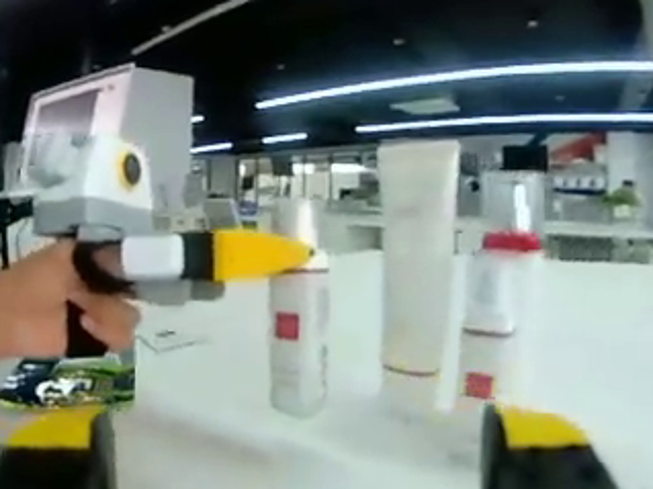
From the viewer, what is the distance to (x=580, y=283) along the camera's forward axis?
2.446 feet

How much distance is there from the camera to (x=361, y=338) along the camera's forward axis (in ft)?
1.556

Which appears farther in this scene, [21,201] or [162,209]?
[162,209]

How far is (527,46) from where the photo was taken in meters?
3.733

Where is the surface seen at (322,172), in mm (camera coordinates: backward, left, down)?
(-5439, 49, -912)

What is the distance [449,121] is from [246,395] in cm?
563.2

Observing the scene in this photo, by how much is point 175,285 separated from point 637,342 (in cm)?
48.5

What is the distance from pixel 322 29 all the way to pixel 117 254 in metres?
4.398

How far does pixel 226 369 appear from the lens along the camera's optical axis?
37.2 centimetres

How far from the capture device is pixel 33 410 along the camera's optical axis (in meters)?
0.247

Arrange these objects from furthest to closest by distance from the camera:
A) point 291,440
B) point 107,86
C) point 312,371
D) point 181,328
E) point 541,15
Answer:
point 541,15 > point 107,86 > point 181,328 > point 291,440 > point 312,371

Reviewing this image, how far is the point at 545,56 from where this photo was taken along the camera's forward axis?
383.9cm

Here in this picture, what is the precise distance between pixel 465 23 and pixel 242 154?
323.9 cm

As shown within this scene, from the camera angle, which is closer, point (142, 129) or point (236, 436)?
point (236, 436)

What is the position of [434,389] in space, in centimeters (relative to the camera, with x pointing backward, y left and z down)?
(-28.0, -7.6, 10.0)

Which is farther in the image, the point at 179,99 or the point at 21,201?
the point at 179,99

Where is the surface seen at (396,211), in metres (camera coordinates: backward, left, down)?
(-0.283, -0.046, -0.022)

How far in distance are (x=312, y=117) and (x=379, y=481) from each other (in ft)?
18.475

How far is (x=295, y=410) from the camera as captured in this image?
0.736 feet

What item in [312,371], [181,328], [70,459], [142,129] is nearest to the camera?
[70,459]

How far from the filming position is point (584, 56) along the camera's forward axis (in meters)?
3.592

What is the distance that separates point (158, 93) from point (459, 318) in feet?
16.904

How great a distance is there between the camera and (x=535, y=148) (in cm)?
484.5
